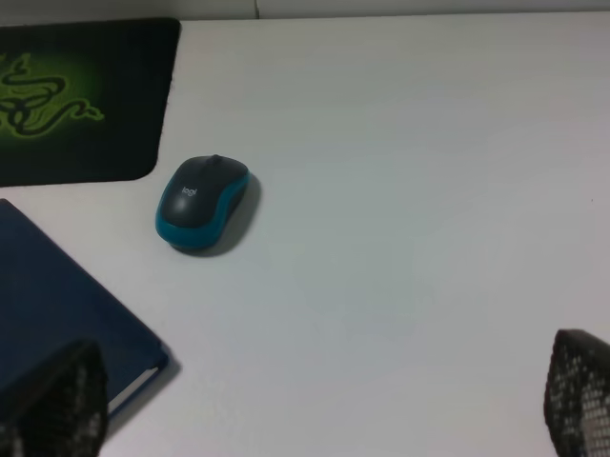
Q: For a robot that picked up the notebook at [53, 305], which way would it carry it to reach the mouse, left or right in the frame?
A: right
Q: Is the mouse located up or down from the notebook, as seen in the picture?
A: up
